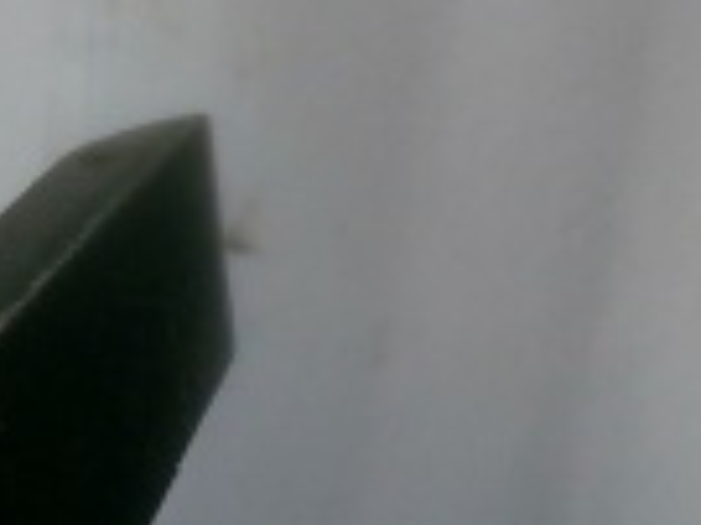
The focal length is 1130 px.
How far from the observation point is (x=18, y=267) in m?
0.081

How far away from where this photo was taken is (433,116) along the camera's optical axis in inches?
10.12

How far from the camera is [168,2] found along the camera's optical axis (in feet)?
0.879

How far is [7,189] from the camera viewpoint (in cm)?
28.5

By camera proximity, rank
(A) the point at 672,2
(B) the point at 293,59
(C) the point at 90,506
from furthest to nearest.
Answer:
(B) the point at 293,59, (A) the point at 672,2, (C) the point at 90,506

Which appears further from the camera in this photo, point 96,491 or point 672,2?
point 672,2

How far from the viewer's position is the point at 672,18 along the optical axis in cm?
24.0

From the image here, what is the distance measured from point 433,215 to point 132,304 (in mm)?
176

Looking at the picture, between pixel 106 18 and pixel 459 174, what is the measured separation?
91 mm

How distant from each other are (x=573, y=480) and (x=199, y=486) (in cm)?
9.0

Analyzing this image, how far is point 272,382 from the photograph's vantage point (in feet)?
0.910

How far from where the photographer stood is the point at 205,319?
0.103 meters

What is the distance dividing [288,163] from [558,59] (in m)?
0.067

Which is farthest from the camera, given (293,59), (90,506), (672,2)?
(293,59)

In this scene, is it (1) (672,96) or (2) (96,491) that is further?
(1) (672,96)

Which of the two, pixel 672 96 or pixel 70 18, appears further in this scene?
pixel 70 18

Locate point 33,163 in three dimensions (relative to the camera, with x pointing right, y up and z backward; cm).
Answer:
(-7.4, 2.4, -28.3)

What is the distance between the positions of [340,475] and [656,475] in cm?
7.5

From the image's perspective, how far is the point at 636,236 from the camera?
25.0cm

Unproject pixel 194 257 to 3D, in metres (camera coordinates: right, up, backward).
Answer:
(-0.013, 0.001, -0.100)

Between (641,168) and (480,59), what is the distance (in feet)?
0.145

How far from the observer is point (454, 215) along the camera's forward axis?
26.0 centimetres

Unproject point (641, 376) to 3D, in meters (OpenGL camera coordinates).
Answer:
(0.067, -0.026, -0.255)
